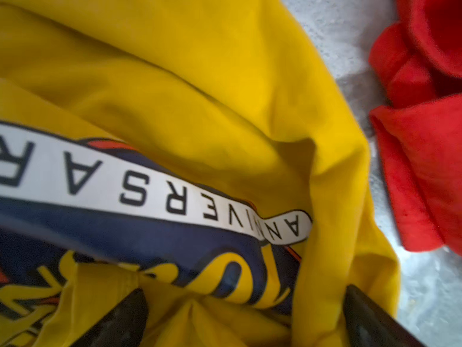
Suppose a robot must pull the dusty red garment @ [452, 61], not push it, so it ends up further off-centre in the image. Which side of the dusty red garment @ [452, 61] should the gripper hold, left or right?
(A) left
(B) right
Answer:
(B)
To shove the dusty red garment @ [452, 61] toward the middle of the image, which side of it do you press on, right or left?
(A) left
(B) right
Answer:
(B)
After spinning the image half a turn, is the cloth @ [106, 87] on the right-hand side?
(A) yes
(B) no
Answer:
(A)
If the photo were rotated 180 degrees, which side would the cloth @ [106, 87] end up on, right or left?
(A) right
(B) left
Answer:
(A)
